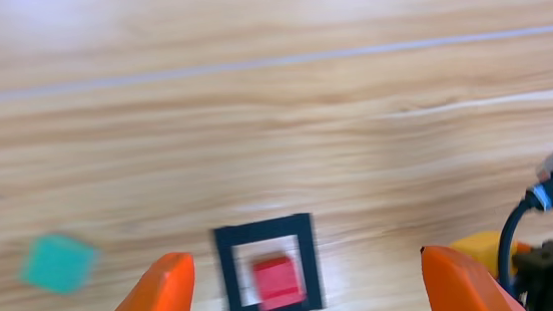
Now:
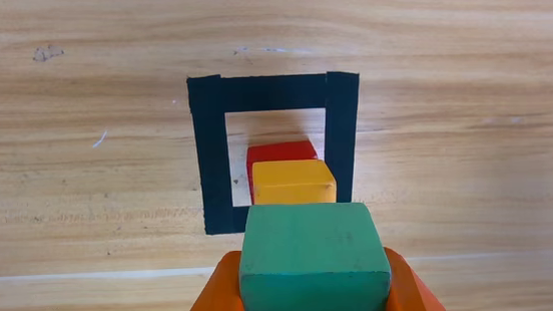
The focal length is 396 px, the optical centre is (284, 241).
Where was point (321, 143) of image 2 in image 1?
[297, 256]
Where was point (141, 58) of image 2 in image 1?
[184, 222]
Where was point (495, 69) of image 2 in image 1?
[387, 198]
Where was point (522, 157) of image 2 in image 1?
[422, 244]
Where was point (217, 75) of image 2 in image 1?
[229, 225]
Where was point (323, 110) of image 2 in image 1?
[295, 236]
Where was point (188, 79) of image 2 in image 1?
[214, 230]
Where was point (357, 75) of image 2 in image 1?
[309, 213]
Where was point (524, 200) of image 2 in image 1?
hidden
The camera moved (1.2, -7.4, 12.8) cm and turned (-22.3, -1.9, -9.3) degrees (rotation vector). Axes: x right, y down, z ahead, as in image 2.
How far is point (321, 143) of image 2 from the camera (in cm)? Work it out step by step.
Same point in image 1: (297, 256)
Lens distortion: small
With the camera's turn undone = (297, 256) rotated by (22.3, 1.9, 9.3) degrees = (322, 100)
Disparity in y = 100 − 143 = -43 px
Pixels from centre = 100 − 241 = -141 px
Depth = (focal length × move down − pixels from centre × move ahead) / disparity = (396 × (-7.4) − (-141) × 12.8) / (-43) = (-2930.4 − (-1804.8)) / (-43) = -1125.6 / (-43) = 26.2 cm
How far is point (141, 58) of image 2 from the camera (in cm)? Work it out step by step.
Same point in image 1: (184, 222)
Lens distortion: small
With the camera's turn undone = (184, 222) rotated by (22.3, 1.9, 9.3) degrees = (206, 40)
Disparity in x = 206 − 141 = 65 px
Pixels from centre = 206 − 284 = -78 px
Depth = (focal length × move right − pixels from centre × move ahead) / disparity = (396 × 1.2 − (-78) × 12.8) / 65 = (475.2 − (-998.4)) / 65 = 1473.6 / 65 = 22.7 cm
